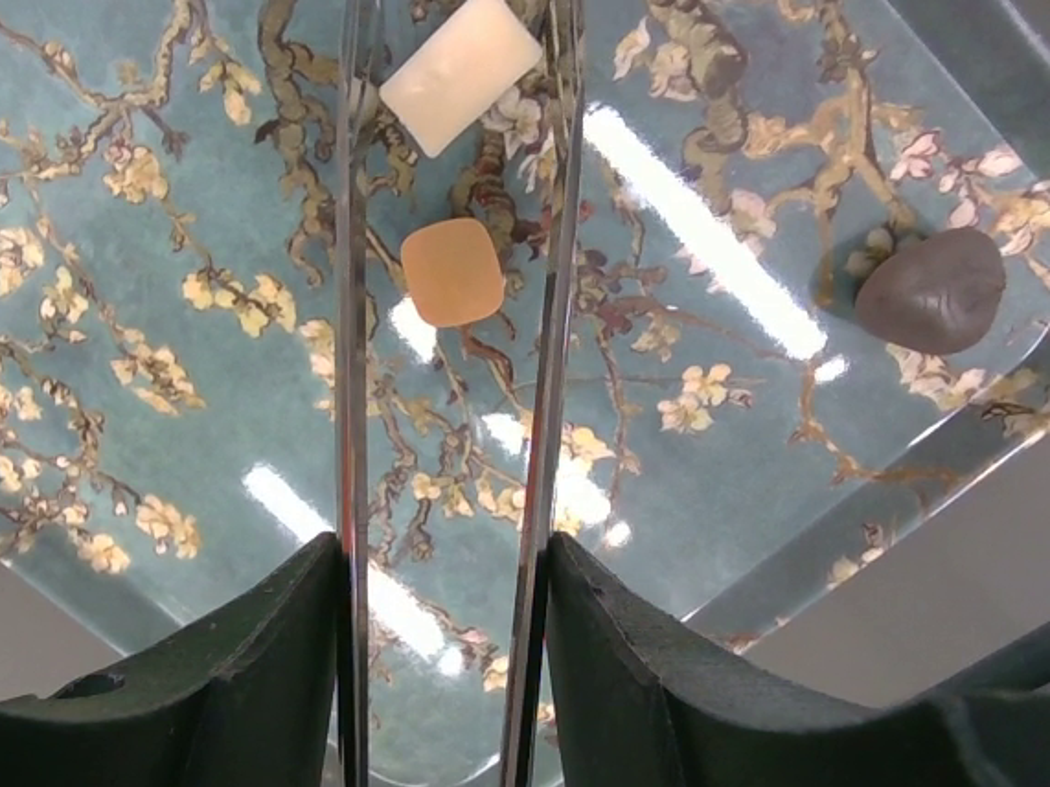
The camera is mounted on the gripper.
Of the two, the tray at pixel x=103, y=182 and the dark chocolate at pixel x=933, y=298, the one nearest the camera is the dark chocolate.
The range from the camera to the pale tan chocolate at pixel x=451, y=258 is 0.193 m.
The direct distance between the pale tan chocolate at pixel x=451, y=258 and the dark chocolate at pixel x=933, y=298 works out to 0.120 m.
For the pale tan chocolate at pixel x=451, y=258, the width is 0.025 m.
